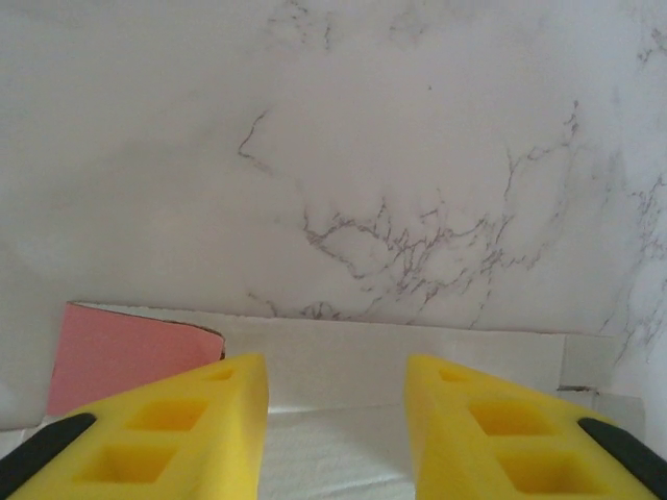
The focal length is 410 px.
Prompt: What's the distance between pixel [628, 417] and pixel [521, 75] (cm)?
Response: 19.4cm

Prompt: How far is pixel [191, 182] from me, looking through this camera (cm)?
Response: Its depth is about 9.9cm.

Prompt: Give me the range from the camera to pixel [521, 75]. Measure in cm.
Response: The depth is 16.1cm.

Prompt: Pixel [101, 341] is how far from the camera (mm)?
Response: Around 90mm.

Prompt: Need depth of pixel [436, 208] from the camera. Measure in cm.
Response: Approximately 14.1cm.

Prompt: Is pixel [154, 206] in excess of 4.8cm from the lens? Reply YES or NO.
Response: YES.

